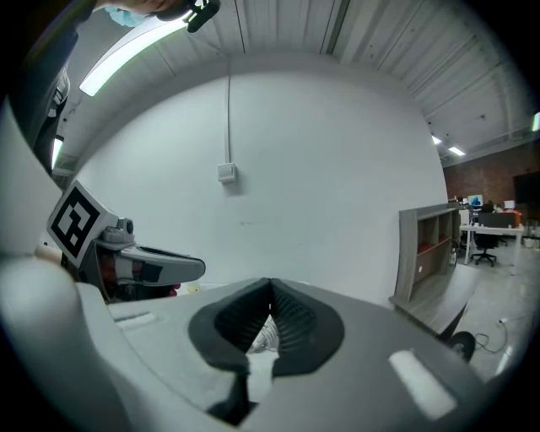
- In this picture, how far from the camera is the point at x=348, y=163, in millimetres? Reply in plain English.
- The point at x=348, y=163 lies at roughly 650 mm from the camera.
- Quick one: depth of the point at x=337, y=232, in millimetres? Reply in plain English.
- From the viewpoint of this photo, the point at x=337, y=232 is 641 mm away.
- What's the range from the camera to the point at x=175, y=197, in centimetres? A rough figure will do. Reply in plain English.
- The point at x=175, y=197 lies at roughly 66 cm from the camera.
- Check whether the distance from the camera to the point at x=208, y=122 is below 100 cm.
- yes
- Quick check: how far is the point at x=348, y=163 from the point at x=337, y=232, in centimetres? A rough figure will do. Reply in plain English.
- Straight-line distance, the point at x=348, y=163 to the point at x=337, y=232: 41 cm.
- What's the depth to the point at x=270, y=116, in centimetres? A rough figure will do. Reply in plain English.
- The z-distance from the camera to the point at x=270, y=116 is 66 cm.
